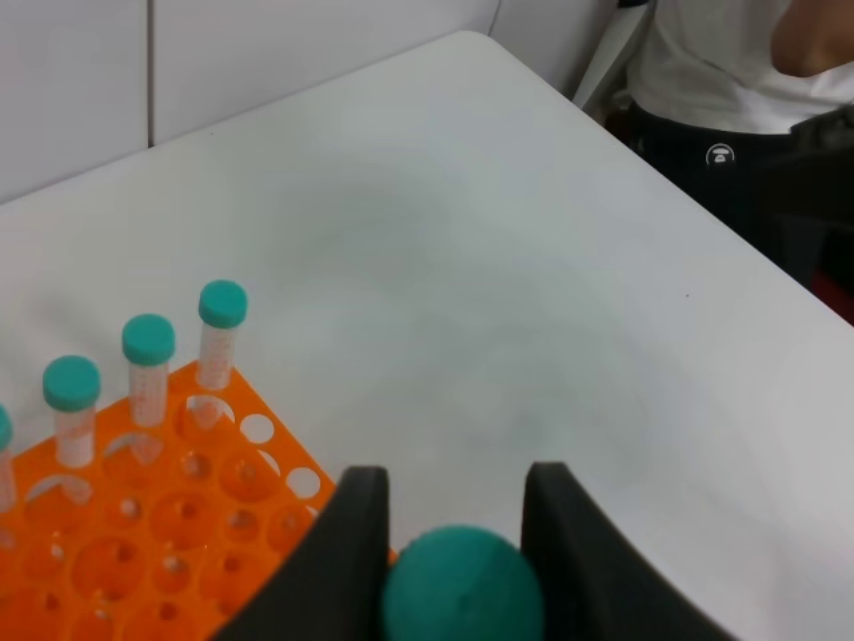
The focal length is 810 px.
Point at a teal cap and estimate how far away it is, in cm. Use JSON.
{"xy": [463, 600], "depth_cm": 9.3}
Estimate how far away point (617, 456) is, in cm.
43.7
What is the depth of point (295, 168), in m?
0.513
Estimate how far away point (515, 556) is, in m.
0.099
